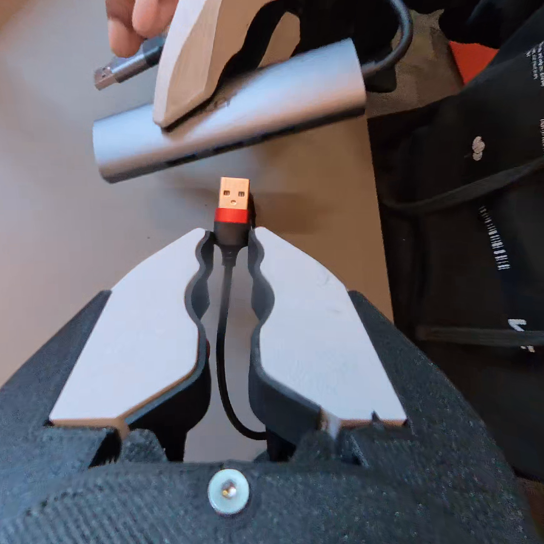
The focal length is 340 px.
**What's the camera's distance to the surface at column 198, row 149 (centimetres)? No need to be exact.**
13 centimetres.

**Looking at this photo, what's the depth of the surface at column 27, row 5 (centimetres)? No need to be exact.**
18 centimetres.

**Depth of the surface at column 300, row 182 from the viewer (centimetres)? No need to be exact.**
27 centimetres.

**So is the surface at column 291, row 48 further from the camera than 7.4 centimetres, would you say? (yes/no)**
Yes.

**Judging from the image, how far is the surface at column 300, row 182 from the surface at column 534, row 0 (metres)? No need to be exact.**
0.24 metres.

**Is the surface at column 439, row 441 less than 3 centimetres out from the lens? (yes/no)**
No.

